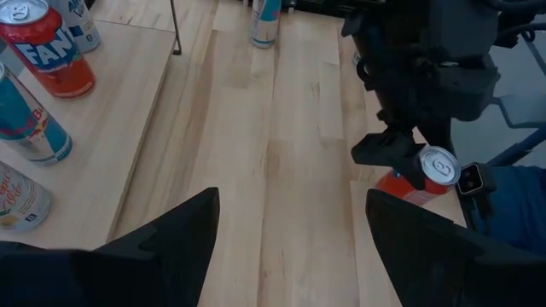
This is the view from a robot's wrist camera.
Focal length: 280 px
[request] Compared with panning right, does panning the camera left carry less or more chance of the red can seen at [35, 32] blocking the middle of the view?
[reply] more
[request] After a horizontal flip of this photo, the gripper would be on which side of the red can seen at [35, 32]: right or left?
[reply] left
[request] Which way should the gripper move sideways to back away from the white can seen at [26, 199], right or left, from the camera's view?
[reply] right
